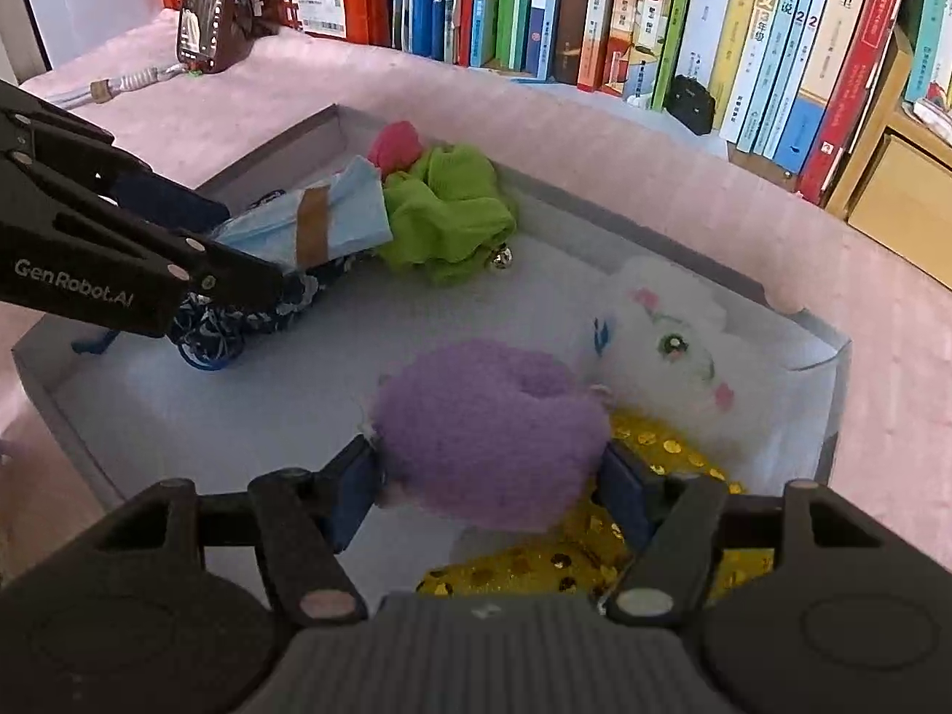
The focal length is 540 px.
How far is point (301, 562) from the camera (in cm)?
6.4
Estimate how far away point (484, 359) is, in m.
0.137
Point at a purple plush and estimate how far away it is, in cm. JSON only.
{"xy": [488, 429], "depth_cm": 12.0}
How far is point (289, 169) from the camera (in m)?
0.270
